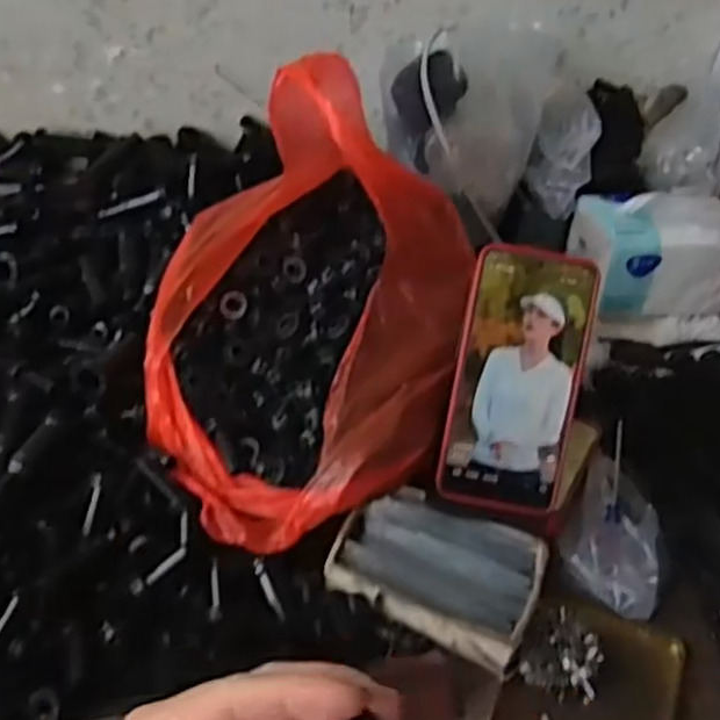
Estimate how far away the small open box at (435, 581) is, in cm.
54.6
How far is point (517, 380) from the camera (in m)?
0.533
